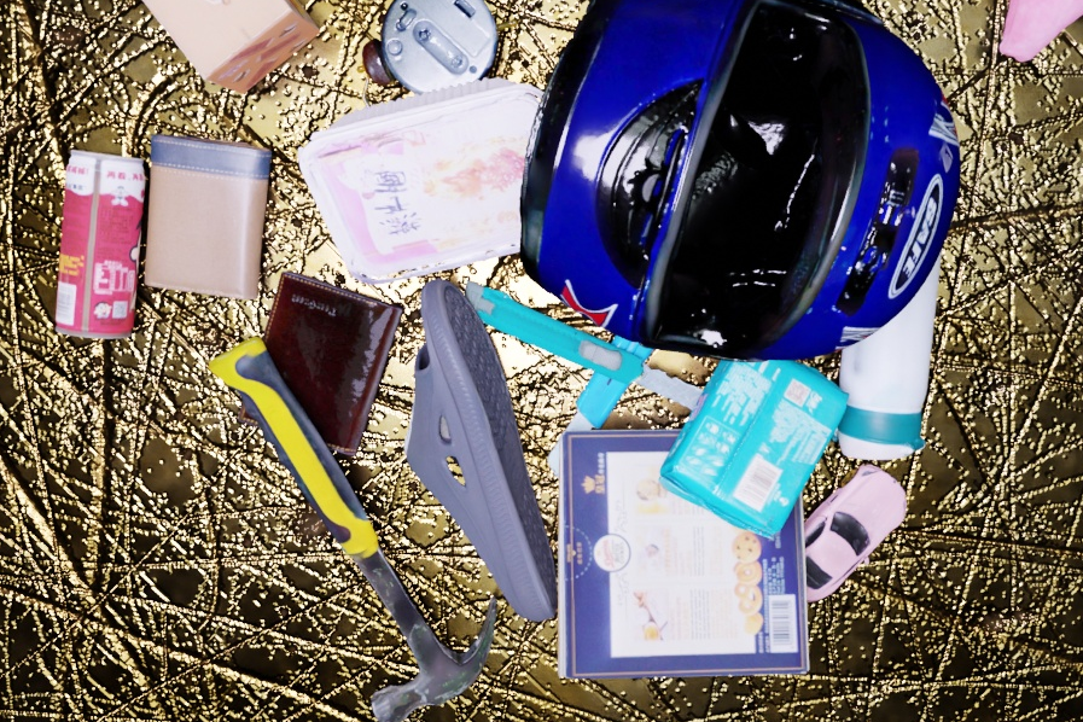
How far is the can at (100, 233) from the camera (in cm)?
81.5
